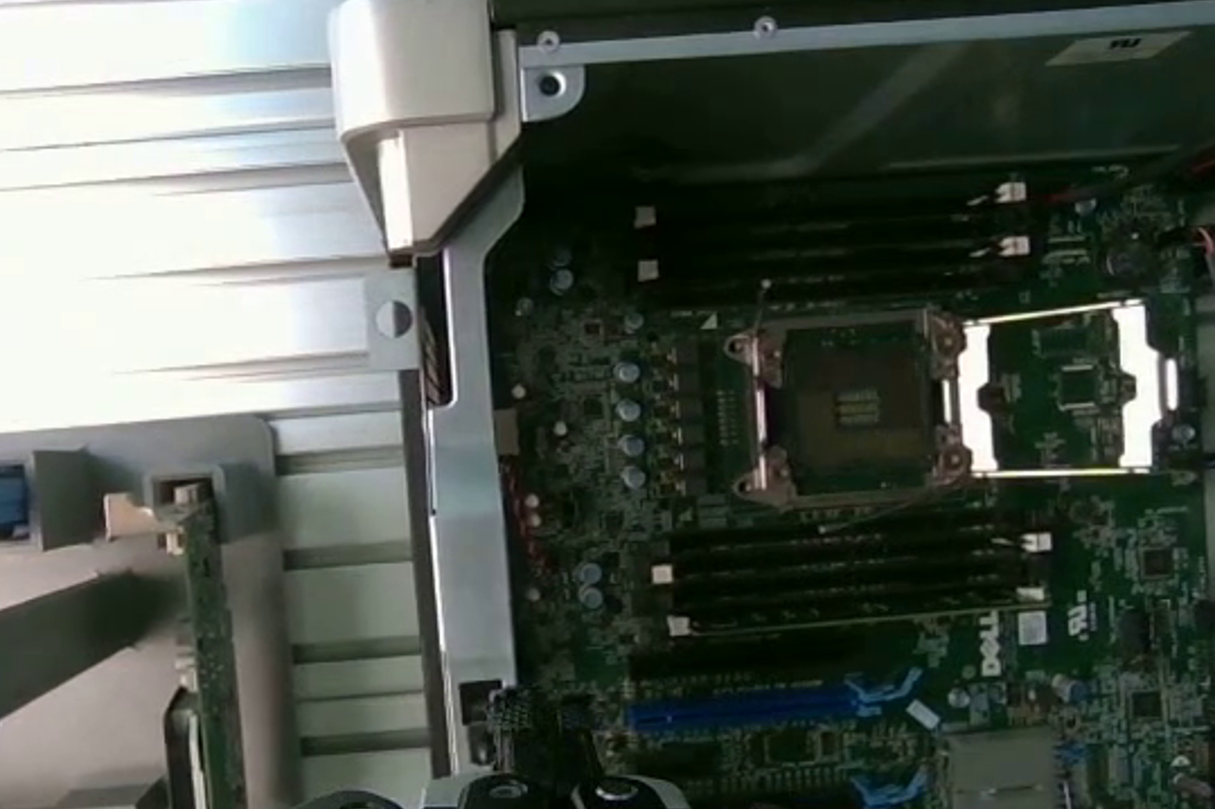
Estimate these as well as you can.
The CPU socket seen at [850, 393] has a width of 0.081 m.
